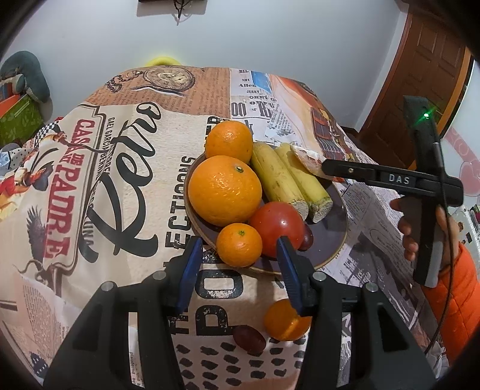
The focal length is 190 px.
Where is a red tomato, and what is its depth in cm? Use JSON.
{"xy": [277, 227], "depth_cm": 14.1}
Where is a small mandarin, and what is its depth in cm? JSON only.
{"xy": [239, 244], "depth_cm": 12.4}
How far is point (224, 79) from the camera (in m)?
0.427
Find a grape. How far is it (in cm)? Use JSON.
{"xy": [248, 339], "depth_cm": 10.4}
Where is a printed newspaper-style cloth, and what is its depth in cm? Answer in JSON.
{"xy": [119, 179], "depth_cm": 18.3}
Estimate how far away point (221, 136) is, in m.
0.187
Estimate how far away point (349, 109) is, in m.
1.620
